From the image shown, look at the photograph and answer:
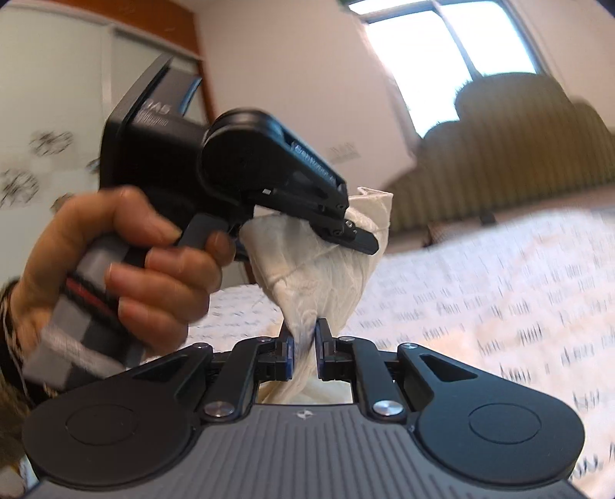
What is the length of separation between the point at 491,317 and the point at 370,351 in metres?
0.295

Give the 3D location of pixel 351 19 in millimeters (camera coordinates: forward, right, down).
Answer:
(1384, 303, -1559)

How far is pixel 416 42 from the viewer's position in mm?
1338

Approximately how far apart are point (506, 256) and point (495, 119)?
1.246m

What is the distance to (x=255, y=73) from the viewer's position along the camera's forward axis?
1.689 meters

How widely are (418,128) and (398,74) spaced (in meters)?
0.381

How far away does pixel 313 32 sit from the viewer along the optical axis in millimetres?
1487

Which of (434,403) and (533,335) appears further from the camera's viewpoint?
(533,335)

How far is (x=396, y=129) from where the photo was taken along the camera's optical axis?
1476mm

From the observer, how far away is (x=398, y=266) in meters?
0.695

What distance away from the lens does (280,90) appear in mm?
1660

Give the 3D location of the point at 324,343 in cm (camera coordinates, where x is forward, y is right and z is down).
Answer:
(10.2, 0.7, 3.1)

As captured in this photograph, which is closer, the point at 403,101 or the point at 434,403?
the point at 434,403

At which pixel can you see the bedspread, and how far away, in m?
(500, 292), 0.351 m

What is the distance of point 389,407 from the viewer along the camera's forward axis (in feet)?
0.183

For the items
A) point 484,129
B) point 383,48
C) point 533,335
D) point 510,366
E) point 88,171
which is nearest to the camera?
point 510,366

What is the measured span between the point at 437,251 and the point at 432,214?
84.9 centimetres

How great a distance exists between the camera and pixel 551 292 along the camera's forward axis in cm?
28.7
